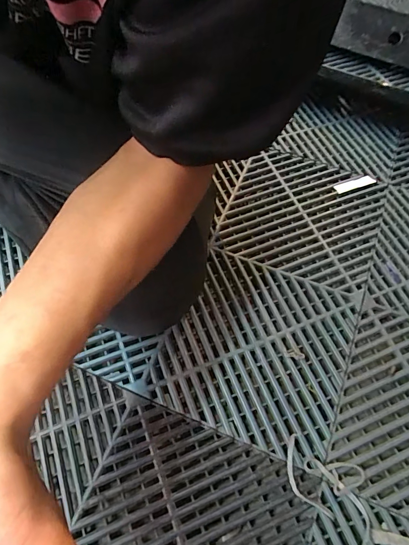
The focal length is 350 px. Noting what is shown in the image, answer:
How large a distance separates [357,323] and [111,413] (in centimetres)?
29.3

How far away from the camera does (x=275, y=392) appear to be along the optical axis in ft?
1.228

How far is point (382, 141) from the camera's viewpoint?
0.559 m

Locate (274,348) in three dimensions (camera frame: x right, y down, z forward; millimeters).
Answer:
(79, 86, 394)

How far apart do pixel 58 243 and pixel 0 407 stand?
0.103 meters

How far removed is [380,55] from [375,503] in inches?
26.91

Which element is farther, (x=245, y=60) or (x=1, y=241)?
(x=1, y=241)

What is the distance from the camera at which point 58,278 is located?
8.50 inches

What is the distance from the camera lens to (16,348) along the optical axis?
0.192 meters

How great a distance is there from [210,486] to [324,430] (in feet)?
0.412

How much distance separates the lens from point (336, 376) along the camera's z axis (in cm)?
37.8

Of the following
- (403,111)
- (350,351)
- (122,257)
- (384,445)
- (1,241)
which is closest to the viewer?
(122,257)

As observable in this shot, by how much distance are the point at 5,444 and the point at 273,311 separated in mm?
306

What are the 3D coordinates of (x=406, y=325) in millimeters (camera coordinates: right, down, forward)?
(238, 62, 410)

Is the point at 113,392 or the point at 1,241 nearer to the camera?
the point at 113,392

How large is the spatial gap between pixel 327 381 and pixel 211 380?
0.411ft

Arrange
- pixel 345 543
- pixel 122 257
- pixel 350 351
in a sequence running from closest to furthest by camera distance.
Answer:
1. pixel 122 257
2. pixel 345 543
3. pixel 350 351

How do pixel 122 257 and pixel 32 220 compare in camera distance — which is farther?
pixel 32 220

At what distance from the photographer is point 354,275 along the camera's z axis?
437 millimetres

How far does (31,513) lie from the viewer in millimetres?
162

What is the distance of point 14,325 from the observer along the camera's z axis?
0.200 metres

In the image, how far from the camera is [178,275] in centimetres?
35.9

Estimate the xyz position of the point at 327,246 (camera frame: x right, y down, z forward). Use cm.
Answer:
(16.1, -3.5, 45.7)
